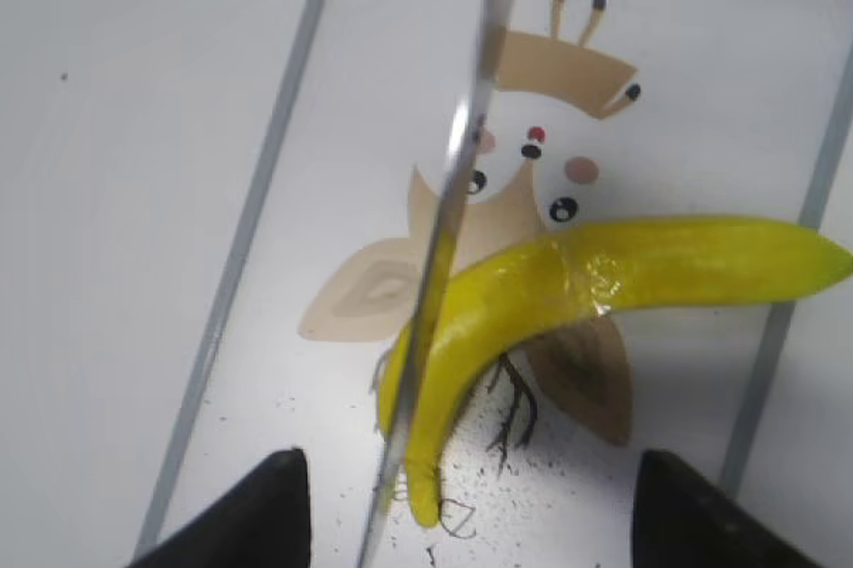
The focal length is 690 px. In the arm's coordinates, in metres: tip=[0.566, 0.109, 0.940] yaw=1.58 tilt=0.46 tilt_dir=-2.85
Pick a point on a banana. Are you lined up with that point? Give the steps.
Banana: pixel (584, 272)
Where the gripper would land: (519, 432)
Gap right in the picture ≈ 0.025 m
Gap up in the picture ≈ 0.060 m
Picture right, in the arm's axes = (cos(yaw), sin(yaw)) = (cos(1.58), sin(1.58)) = (-0.009, 1.000)
Picture up, in the arm's axes = (-sin(yaw), cos(yaw)) = (-1.000, -0.009)
Move = gap right × picture right + gap up × picture up = 0.025 × (-0.009, 1.000) + 0.060 × (-1.000, -0.009) = (-0.060, 0.024) m
Goal = tip + move = (0.566, 0.109) + (-0.060, 0.024) = (0.506, 0.133) m
Distance to move = √((-0.060)² + 0.024²) = 0.065 m
Lined up (within 0.02 m)? 0.065 ≥ 0.02, so no
